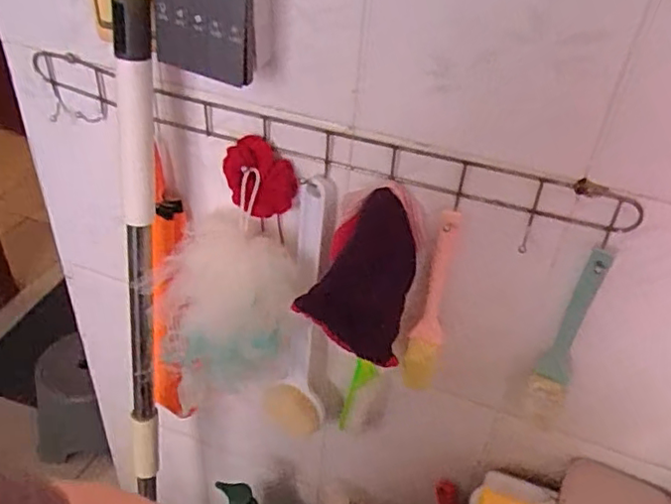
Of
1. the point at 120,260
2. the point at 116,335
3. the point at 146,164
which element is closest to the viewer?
the point at 146,164

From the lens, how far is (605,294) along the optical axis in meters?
0.568

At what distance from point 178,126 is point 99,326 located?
0.412 m

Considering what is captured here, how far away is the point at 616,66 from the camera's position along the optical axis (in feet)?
1.459

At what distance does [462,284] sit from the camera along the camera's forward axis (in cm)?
60.3

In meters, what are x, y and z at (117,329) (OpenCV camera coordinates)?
(-0.313, 0.112, 0.897)

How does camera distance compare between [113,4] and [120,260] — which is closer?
[113,4]

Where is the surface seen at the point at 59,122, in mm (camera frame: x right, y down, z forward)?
(-300, -140, 678)

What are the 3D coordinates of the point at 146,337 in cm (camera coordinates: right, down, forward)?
(-20.7, 9.4, 68.4)

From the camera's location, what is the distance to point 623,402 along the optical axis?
0.631 meters

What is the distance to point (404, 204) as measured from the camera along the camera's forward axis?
1.860ft

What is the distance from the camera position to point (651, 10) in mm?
418

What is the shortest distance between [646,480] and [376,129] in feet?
1.524

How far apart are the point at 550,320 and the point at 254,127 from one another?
0.334 meters

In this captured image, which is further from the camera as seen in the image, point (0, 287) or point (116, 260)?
point (0, 287)

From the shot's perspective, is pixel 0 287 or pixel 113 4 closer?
pixel 113 4

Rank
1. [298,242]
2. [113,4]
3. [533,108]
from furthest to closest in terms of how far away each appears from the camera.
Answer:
[298,242] > [113,4] > [533,108]

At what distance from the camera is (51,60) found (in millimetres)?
647

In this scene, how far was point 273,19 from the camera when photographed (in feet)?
1.660

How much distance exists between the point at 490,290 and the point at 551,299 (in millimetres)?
55

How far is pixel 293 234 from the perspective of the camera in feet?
2.027

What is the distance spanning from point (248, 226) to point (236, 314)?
89 mm

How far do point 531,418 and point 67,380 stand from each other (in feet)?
3.734
